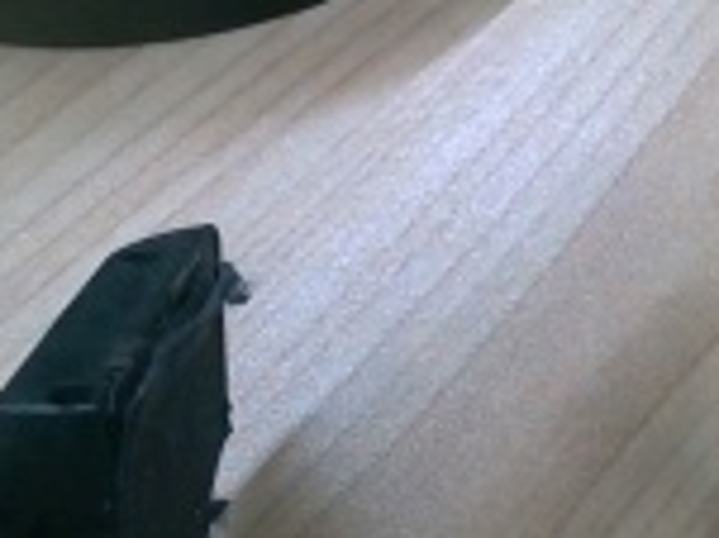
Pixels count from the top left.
From the look of it, the spot at (502, 35) is 14.2 cm from the camera.
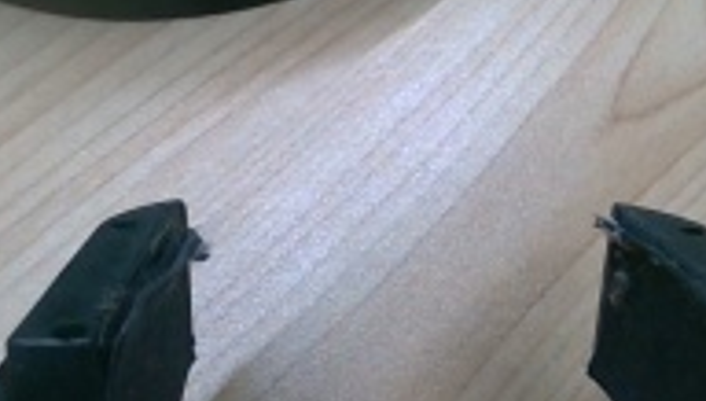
From the look of it, the spot at (395, 222) is 12.9 cm from the camera.
